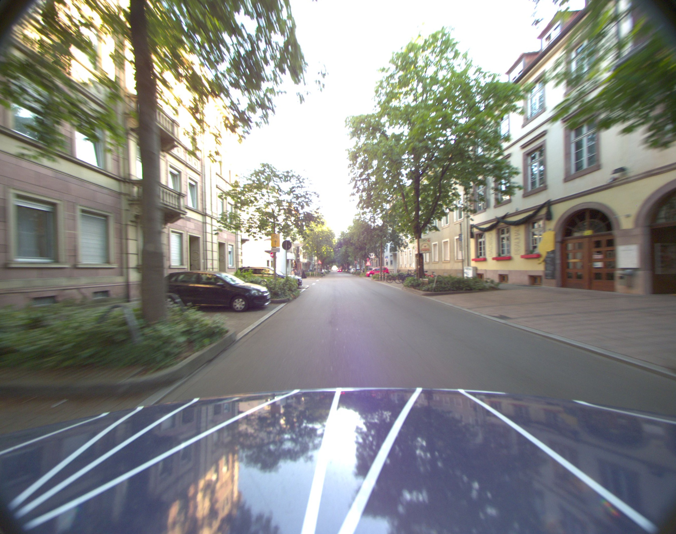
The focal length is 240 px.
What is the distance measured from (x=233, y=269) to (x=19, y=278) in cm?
1385

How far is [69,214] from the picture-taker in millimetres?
7823

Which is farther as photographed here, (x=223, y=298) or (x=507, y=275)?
(x=507, y=275)

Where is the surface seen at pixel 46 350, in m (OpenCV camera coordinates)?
(-4.31, 1.18, 3.50)

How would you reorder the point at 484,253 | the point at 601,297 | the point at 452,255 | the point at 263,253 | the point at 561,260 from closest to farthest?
1. the point at 601,297
2. the point at 561,260
3. the point at 484,253
4. the point at 452,255
5. the point at 263,253

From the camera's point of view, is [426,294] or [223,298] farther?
[426,294]

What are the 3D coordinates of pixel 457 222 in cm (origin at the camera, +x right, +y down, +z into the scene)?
(1055, -424, 2125)

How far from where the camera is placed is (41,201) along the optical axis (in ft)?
23.2

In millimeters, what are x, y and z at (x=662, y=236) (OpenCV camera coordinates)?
(11720, -1208, 8599)

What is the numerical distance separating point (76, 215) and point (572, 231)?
20.3m

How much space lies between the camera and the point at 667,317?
19.6 ft

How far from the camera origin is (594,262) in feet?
33.9

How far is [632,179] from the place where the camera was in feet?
28.7

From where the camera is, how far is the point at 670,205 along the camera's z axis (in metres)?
8.74

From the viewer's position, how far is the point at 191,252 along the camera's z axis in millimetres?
15620

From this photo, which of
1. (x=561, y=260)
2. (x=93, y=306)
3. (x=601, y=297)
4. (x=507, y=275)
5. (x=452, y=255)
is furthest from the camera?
(x=452, y=255)

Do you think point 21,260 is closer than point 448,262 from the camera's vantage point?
Yes

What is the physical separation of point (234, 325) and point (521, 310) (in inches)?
361

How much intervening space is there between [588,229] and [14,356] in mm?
19636

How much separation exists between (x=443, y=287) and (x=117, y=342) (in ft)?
41.7

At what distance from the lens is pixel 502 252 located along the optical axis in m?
15.9

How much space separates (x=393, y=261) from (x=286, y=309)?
36961mm

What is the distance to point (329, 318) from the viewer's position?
782cm
